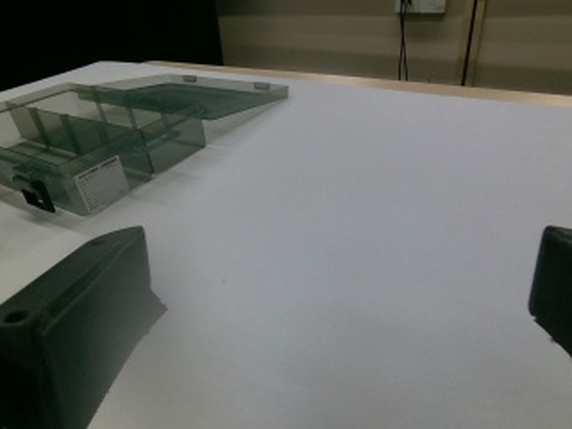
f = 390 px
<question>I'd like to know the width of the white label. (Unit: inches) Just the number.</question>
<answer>1.3</answer>
